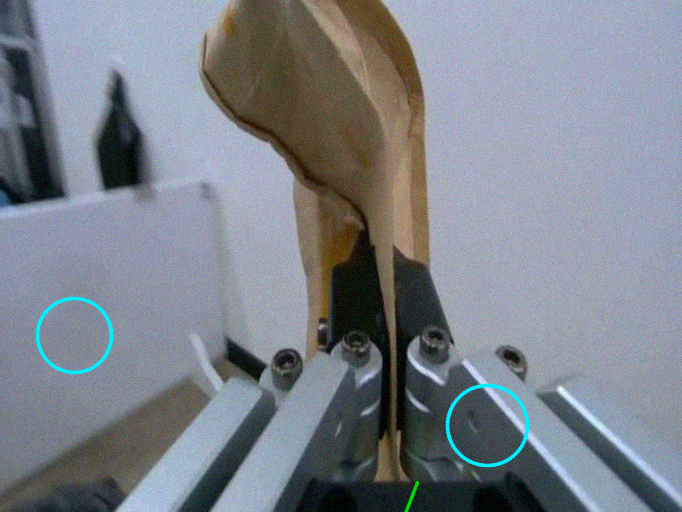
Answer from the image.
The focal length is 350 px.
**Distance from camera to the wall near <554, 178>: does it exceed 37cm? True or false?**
True.

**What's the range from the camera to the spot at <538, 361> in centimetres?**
54.3cm.

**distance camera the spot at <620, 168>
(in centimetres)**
43.2cm.

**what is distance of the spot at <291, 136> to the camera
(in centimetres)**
13.3cm.

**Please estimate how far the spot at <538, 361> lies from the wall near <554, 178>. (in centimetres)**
21.7cm.

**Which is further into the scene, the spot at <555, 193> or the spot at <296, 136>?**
The spot at <555, 193>.

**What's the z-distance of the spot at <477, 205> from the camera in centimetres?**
53.1cm.

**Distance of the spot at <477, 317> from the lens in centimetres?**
57.1cm.

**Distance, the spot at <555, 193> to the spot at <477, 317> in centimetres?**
18.5cm.

